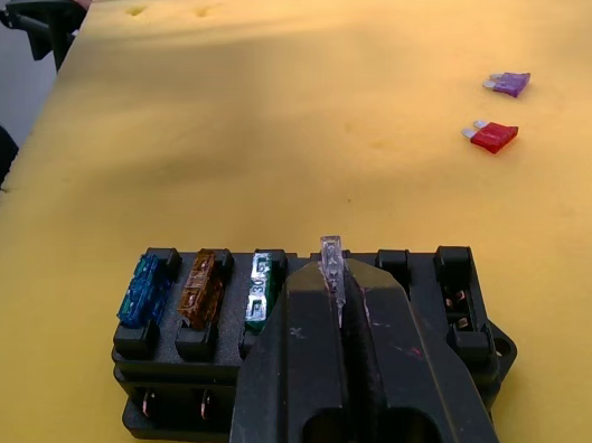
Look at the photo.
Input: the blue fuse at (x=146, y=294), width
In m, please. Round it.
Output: 0.01 m
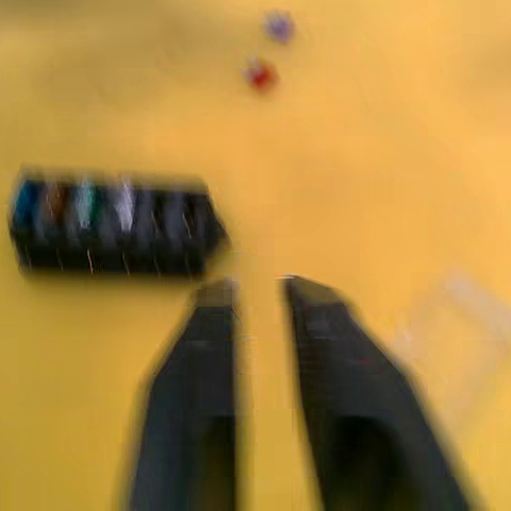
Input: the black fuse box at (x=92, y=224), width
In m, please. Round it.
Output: 0.05 m
